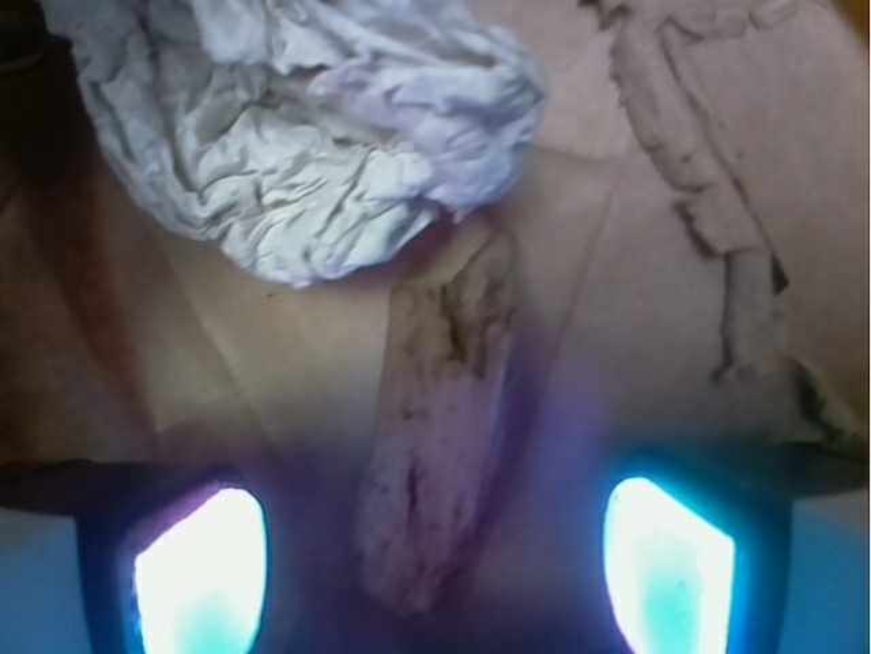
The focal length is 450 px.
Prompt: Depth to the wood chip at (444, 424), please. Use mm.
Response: The wood chip at (444, 424) sits about 70 mm away.

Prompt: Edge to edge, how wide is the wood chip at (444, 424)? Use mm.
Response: Roughly 21 mm.

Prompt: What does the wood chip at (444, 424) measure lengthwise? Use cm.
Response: I'd say 6.4 cm.

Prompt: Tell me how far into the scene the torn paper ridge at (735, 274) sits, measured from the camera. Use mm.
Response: 69 mm from the camera.

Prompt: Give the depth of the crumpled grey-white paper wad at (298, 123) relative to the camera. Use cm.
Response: Approximately 5.6 cm.

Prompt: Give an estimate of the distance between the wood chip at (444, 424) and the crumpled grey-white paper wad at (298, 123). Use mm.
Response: Approximately 47 mm.

